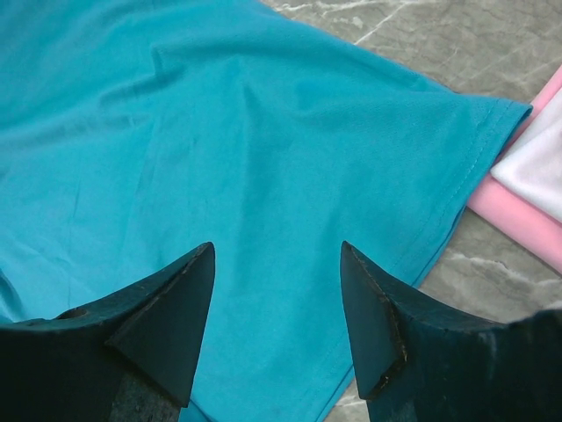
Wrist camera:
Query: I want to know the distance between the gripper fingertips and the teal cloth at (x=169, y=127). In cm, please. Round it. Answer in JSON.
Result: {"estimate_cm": 19}
